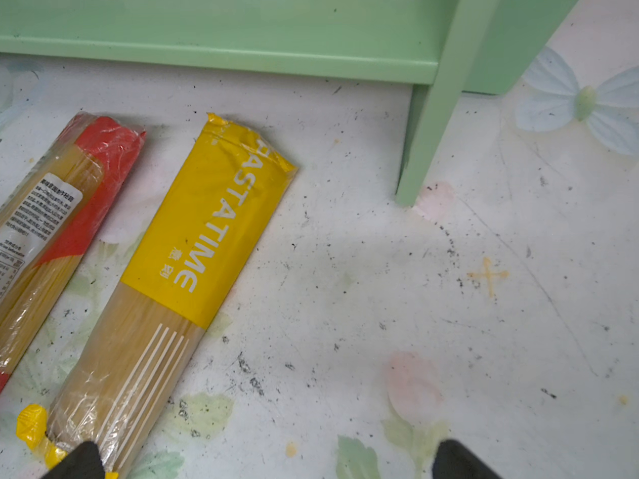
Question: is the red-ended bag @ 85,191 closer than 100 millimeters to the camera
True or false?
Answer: False

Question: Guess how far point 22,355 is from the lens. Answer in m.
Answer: Point 22,355 sits about 0.231 meters away.

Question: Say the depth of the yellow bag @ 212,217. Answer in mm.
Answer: Approximately 242 millimeters.

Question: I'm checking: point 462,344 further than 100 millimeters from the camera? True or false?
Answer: True

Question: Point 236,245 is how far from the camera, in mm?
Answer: I'd say 244 millimeters.

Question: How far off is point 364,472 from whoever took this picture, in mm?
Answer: The camera is 211 millimeters from point 364,472.

